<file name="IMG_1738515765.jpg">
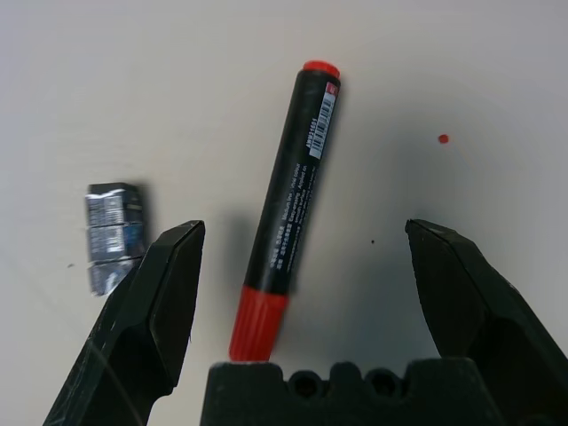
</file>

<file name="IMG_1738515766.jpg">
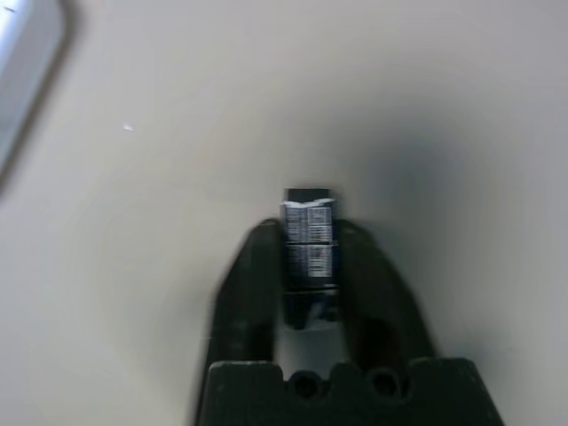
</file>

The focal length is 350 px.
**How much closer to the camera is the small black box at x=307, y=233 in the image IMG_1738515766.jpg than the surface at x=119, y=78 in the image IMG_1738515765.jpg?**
4.8 cm.

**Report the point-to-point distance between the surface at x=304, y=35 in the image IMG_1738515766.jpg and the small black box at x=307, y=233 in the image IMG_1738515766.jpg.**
7.1 cm.

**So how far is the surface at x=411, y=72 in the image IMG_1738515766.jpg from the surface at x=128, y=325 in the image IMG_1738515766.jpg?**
13.3 cm.

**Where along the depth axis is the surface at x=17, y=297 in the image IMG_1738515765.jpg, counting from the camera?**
14.9 cm.

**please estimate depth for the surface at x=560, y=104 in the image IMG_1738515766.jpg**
12.6 cm.

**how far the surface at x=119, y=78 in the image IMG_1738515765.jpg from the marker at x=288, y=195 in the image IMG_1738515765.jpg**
9.4 cm.

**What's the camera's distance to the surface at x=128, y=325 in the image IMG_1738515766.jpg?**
12.0 cm.

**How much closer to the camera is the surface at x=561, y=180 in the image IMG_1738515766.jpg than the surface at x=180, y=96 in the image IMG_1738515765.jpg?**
2.8 cm.

